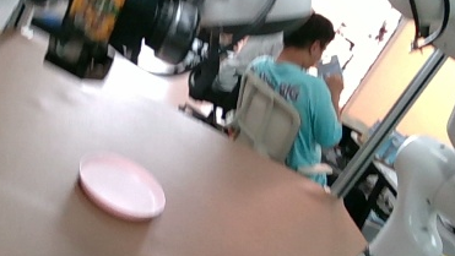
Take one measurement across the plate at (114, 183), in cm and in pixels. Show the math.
Actual span ≈ 18.7 cm
Opposite edges: (80, 167), (164, 208)
Span in the image = sqrt((164 - 80)^2 + (208 - 167)^2) = 93 px
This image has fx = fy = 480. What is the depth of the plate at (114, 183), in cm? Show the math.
Depth = focal length * actual span / span in the image = 480 * 18.7 / 93 = 96.5 cm
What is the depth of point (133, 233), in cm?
87.8
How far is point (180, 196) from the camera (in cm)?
109.6
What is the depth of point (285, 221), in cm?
128.2
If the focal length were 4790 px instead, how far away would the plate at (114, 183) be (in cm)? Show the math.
Depth = focal length * actual span / span in the image = 4790 * 18.7 / 93 = 963.2 cm
